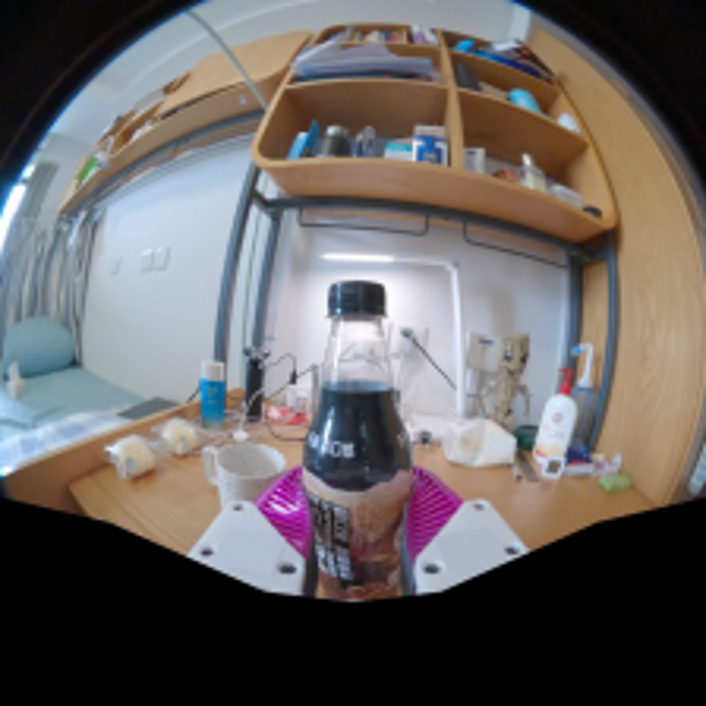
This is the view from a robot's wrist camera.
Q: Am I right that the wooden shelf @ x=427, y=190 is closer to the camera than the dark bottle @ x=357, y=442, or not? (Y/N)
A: N
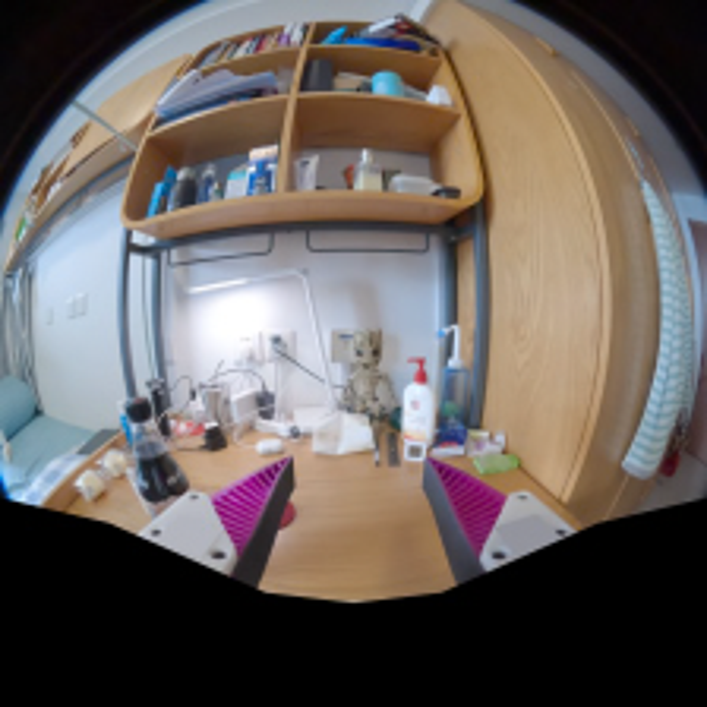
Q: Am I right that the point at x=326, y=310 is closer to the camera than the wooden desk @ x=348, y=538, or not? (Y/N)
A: N
